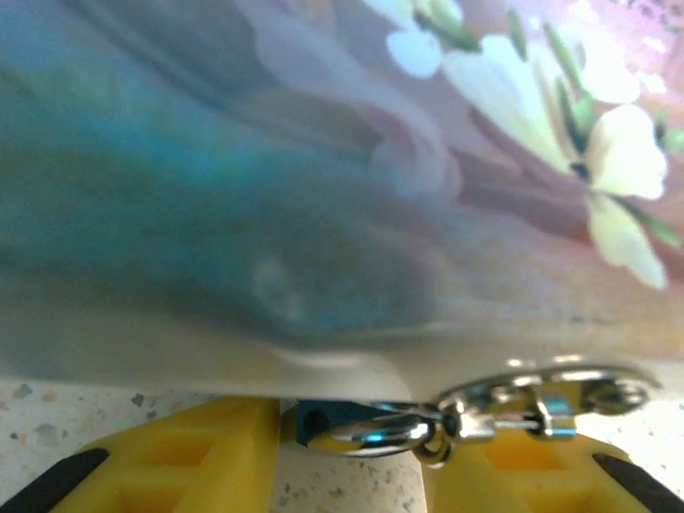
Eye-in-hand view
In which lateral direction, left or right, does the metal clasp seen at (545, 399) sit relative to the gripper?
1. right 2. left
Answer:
1. right
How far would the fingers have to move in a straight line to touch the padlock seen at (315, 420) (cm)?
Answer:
0.9 centimeters
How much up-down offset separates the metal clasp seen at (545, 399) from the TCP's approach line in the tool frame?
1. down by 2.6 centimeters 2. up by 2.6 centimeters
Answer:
2. up by 2.6 centimeters
